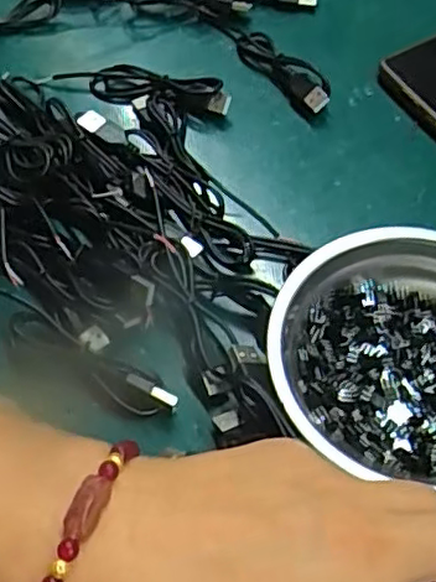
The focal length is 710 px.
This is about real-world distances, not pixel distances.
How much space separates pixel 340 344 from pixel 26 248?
16.9 cm

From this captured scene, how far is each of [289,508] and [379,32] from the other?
0.350 meters

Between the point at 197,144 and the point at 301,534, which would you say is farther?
the point at 197,144

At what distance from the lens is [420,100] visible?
1.390ft

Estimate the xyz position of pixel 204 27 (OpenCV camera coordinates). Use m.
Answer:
(-0.009, -0.181, 0.482)

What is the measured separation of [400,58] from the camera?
1.445 ft

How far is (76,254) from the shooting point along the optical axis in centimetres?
36.9

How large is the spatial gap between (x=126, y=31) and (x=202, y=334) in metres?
0.252

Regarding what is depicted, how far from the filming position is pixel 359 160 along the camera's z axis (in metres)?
0.413

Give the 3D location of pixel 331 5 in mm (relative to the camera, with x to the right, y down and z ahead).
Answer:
(78, -197, 480)

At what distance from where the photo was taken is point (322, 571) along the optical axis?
199 millimetres

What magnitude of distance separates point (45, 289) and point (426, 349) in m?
0.192

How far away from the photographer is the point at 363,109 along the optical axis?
43.3 cm

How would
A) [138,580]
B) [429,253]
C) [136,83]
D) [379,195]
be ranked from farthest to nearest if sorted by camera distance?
[136,83], [379,195], [429,253], [138,580]

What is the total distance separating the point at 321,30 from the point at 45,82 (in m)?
0.185

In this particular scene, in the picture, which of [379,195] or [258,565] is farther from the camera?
[379,195]

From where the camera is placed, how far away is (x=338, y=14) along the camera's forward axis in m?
0.476

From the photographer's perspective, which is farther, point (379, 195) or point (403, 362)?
point (379, 195)

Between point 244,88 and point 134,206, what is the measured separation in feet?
0.390

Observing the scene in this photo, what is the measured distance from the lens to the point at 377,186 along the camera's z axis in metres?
0.401

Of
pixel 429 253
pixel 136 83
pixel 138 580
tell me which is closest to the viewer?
pixel 138 580

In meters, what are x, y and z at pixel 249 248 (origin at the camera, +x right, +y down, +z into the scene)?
(0.017, -0.023, 0.381)

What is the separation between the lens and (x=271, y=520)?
209 millimetres
